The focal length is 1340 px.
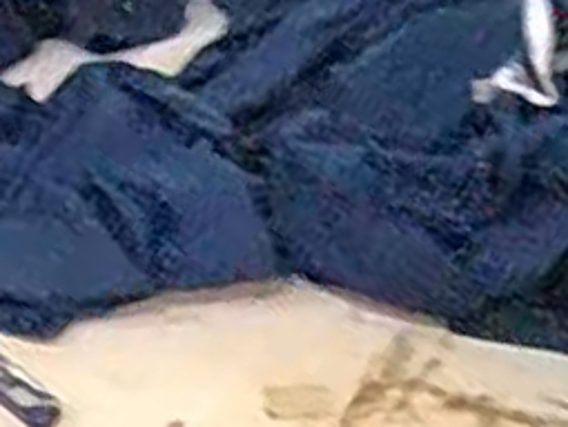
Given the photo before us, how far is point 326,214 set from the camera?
74.2cm

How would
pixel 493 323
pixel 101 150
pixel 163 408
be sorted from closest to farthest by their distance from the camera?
pixel 163 408 → pixel 493 323 → pixel 101 150

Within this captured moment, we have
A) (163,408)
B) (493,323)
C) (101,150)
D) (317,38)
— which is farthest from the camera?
(317,38)

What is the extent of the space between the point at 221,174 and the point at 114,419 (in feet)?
0.614

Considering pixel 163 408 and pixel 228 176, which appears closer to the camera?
pixel 163 408

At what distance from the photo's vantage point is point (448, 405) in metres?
0.645

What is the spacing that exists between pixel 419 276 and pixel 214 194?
12.5cm

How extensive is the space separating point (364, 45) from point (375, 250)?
19.5 centimetres

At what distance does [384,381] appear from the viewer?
2.166 feet

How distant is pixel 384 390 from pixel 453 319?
0.071 m

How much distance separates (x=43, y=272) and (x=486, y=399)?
0.807ft

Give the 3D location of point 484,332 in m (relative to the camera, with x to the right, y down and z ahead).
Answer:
(0.103, 0.061, 0.697)

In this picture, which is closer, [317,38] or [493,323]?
[493,323]

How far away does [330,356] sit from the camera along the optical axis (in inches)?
26.59

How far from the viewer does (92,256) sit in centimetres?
73.0

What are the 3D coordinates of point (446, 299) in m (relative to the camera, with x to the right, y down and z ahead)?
(0.085, 0.045, 0.712)

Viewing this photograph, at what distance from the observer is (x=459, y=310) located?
0.709 metres

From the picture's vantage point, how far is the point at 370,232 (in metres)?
0.732

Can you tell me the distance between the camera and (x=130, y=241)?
2.421ft

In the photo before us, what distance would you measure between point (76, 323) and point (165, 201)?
0.316ft

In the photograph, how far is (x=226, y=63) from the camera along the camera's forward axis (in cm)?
92.6

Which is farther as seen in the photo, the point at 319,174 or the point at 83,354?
the point at 319,174

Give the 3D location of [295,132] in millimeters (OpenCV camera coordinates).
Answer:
(6, -48, 790)
